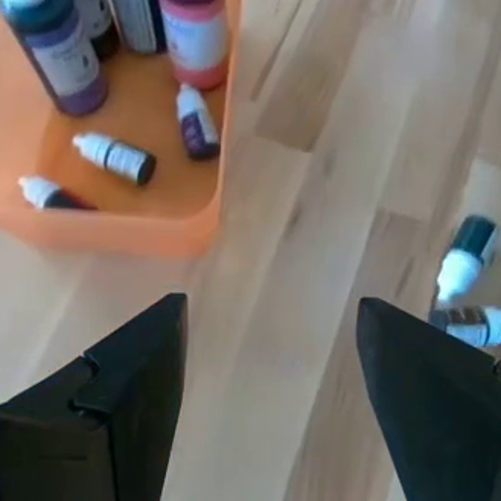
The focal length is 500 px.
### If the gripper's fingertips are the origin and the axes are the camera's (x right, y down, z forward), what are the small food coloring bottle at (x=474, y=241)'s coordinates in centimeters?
(11.5, -1.6, 14.9)

